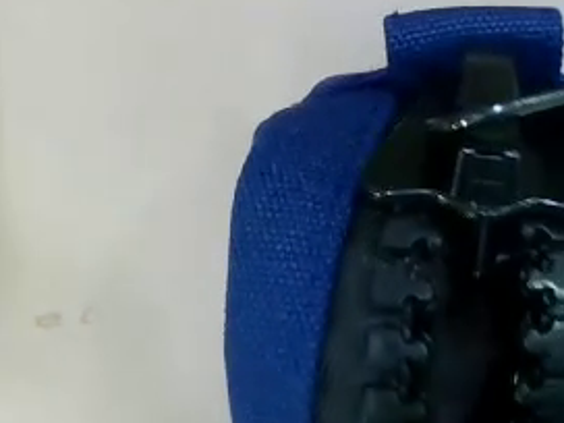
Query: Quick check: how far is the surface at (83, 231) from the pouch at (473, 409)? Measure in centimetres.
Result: 13.8 centimetres
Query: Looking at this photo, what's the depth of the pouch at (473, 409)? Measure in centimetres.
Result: 10.0 centimetres
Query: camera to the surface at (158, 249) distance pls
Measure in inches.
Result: 8.1 inches
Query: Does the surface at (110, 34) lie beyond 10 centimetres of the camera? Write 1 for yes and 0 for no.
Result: 1
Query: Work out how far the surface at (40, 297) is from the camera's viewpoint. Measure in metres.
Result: 0.215 metres
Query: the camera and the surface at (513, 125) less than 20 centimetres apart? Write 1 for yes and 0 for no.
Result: 1
